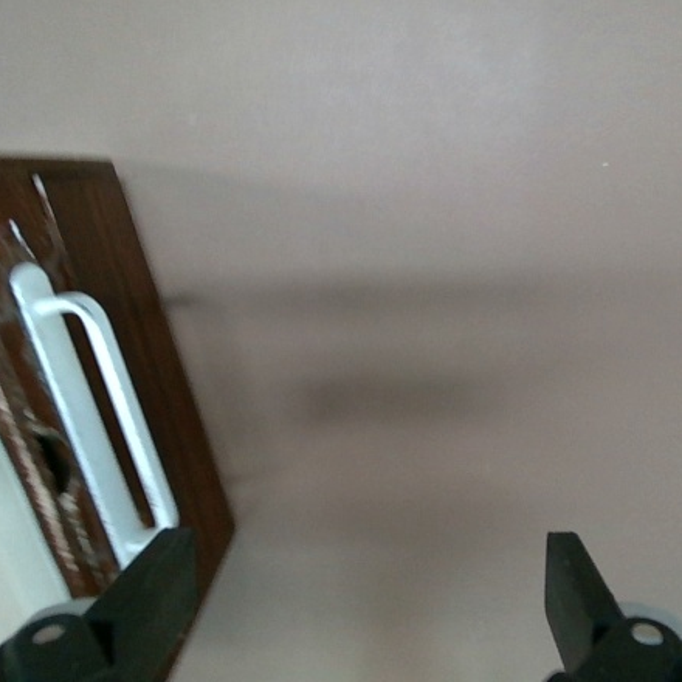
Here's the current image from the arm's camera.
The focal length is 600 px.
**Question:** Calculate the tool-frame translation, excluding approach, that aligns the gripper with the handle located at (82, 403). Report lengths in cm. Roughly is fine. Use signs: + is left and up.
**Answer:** (+19, -3)

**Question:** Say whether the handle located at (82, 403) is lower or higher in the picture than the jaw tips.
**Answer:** higher

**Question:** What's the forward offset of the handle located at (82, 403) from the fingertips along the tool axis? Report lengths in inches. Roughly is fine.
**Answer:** 8

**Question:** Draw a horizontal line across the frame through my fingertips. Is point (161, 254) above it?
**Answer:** yes

